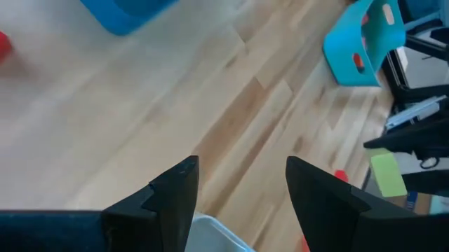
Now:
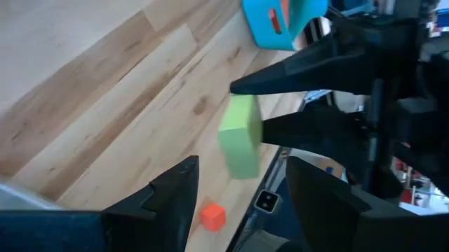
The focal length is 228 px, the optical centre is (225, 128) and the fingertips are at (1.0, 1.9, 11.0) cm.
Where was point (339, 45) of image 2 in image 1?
out of view
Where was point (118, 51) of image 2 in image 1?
[241, 111]
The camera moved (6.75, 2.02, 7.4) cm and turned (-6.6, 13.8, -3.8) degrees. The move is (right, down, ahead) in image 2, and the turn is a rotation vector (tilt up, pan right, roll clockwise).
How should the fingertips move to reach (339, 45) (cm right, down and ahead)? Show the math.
In image 1: out of view, so can't triangulate
Depth ≈ 13.9 cm
Right of the camera = (x − centre x) × depth / focal length = (339 − 225) × 13.9 / 228 = 7.0 cm
Down from the camera = (y − centre y) × depth / focal length = (45 − 128) × 13.9 / 228 = -5.1 cm
Offset = (right, down, depth) − fingertips = (7.0, -5.1, 13.9) − (1.0, 1.9, 11.0) = (6.0, -7.0, 2.9) cm
Between the fingers? no
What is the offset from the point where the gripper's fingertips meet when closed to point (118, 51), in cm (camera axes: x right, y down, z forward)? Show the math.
In image 1: (241, 111)
Lens distortion: small
Without the rotation = (241, 111) rotated by (6.6, -13.8, 3.8) degrees = (188, 83)
Shift in x = 188 − 118 = 70 px
Pixels from centre = 188 − 225 = -37 px
Depth = (focal length × move right − pixels from centre × move ahead) / shift = (228 × 6.75 − (-37) × 7.4) / 70 = (1539 − (-273.8)) / 70 = 1812.8 / 70 = 25.9 cm
Right of the camera ≈ -12.4 cm
Down from the camera ≈ -8.8 cm
Offset = (right, down, depth) − fingertips = (-12.4, -8.8, 25.9) − (1.0, 1.9, 11.0) = (-13.4, -10.7, 14.9) cm
Between the fingers? no
